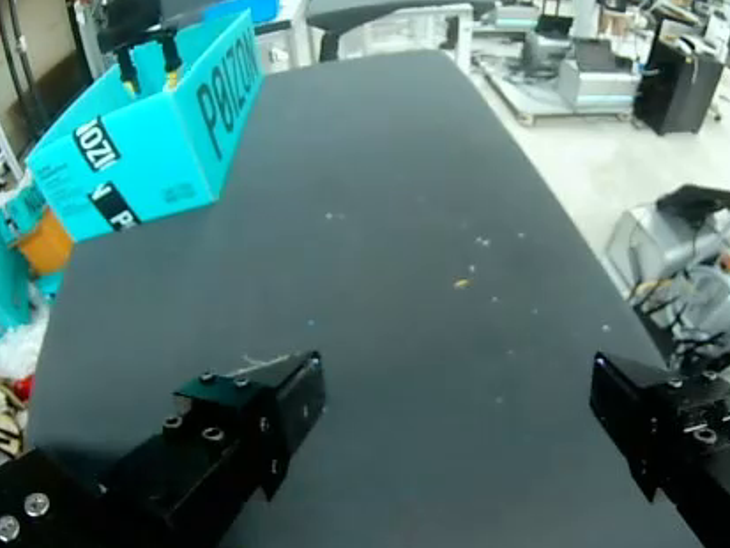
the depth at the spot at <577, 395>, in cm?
Around 24.2 cm.
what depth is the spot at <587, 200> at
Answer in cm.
Looks like 131.7 cm.
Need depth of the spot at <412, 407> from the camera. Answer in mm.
It's about 265 mm away.
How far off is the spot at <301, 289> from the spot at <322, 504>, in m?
About 0.190 m, straight-line.
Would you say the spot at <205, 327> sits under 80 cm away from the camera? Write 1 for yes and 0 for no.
1
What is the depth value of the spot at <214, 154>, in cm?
About 44.3 cm from the camera.
